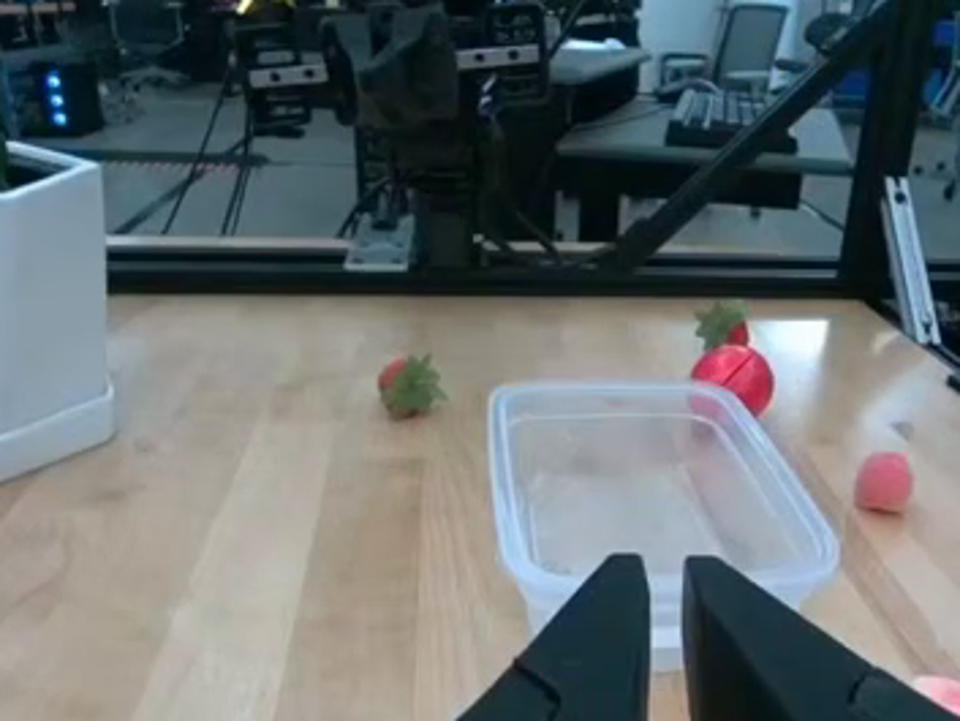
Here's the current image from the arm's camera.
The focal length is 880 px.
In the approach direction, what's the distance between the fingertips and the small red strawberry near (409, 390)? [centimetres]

38.2

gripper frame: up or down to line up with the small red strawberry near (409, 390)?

down

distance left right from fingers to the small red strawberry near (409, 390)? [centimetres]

left 11.3

